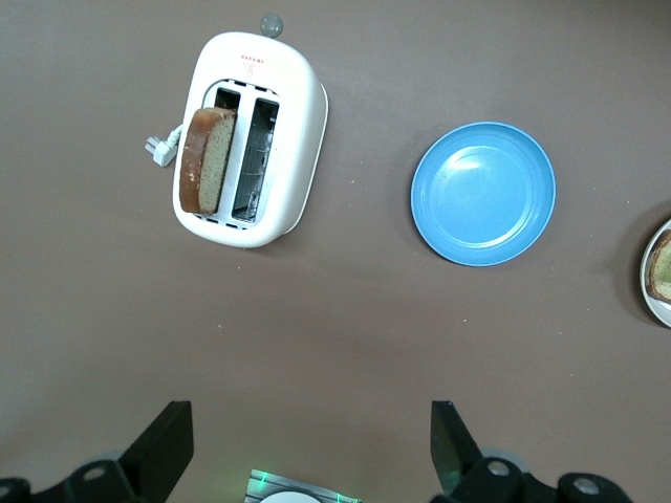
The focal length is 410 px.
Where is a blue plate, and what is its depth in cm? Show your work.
Position in the image: (483, 193)
Edges: (411, 194), (555, 194)
Size in pixels = 555 - 411 = 144 px
True size ≈ 19.7 cm
Depth = focal length * true size / size in pixels = 410 * 19.7 / 144 = 56.1 cm
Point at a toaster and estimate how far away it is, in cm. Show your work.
Position in the image: (250, 73)
Edges: (226, 244), (272, 39)
Size in pixels = sqrt((272 - 226)^2 + (244 - 39)^2) = 210 px
True size ≈ 21.6 cm
Depth = focal length * true size / size in pixels = 410 * 21.6 / 210 = 42.2 cm
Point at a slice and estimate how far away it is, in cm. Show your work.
Position in the image: (213, 125)
Edges: (194, 212), (214, 108)
Size in pixels = sqrt((214 - 194)^2 + (212 - 108)^2) = 106 px
True size ≈ 9.9 cm
Depth = focal length * true size / size in pixels = 410 * 9.9 / 106 = 38.3 cm
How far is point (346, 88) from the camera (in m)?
0.56
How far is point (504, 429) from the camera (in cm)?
65.2
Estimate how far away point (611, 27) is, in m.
0.53
